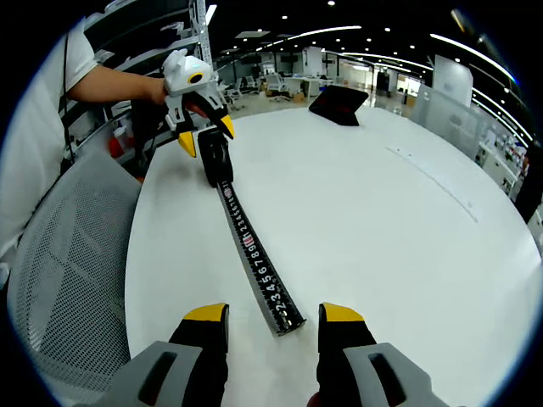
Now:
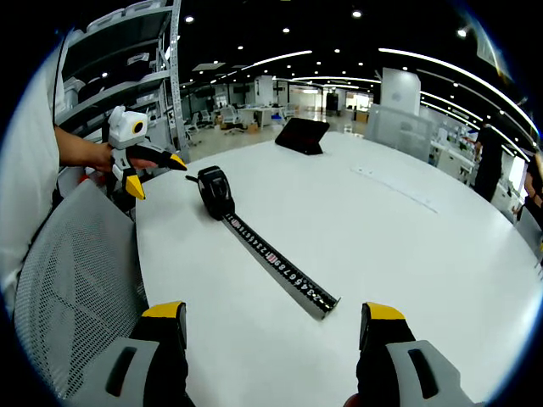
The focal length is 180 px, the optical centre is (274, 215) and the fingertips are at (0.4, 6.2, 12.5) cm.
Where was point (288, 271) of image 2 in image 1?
[259, 262]
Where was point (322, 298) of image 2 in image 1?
[287, 309]
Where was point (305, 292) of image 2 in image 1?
[269, 295]
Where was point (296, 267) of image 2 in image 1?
[269, 259]
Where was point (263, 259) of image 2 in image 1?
[239, 240]
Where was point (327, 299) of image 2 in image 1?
[292, 313]
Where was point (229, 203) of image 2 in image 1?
[226, 169]
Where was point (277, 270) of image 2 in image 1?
[247, 258]
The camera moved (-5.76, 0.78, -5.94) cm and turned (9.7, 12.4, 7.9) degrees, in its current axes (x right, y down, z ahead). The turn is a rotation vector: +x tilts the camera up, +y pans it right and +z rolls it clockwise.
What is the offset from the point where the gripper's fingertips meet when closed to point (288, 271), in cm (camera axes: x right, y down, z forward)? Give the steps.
Same point in image 1: (259, 262)
Lens distortion: small
With the camera's turn undone = (259, 262) rotated by (-9.7, -12.4, -7.9) degrees = (226, 304)
Parallax in x = 226 - 288 = -62 px
Pixels from centre = 226 - 274 = -48 px
Depth = (focal length × move right - pixels from centre × move ahead) / parallax = (180 × (-5.76) - (-48) × (-5.94)) / (-62) = (-1036.8 - 285.12) / (-62) = -1321.92 / (-62) = 21.3 cm
Right of the camera ≈ 1.7 cm
Down from the camera ≈ 7.0 cm
Offset = (right, down, depth) - fingertips = (1.7, 7.0, 21.3) - (0.4, 6.2, 12.5) = (1.3, 0.8, 8.8) cm
Between the fingers? no
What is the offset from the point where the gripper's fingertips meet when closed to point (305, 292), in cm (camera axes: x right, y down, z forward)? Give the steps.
Same point in image 1: (269, 295)
Lens distortion: small
With the camera's turn undone = (269, 295) rotated by (-9.7, -12.4, -7.9) degrees = (242, 340)
Parallax in x = 242 - 305 = -63 px
Pixels from centre = 242 - 274 = -32 px
Depth = (focal length × move right - pixels from centre × move ahead) / parallax = (180 × (-5.76) - (-32) × (-5.94)) / (-63) = (-1036.8 - 190.08) / (-63) = -1226.88 / (-63) = 19.5 cm
Right of the camera ≈ 3.6 cm
Down from the camera ≈ 9.0 cm
Offset = (right, down, depth) - fingertips = (3.6, 9.0, 19.5) - (0.4, 6.2, 12.5) = (3.2, 2.8, 7.0) cm
Between the fingers? no
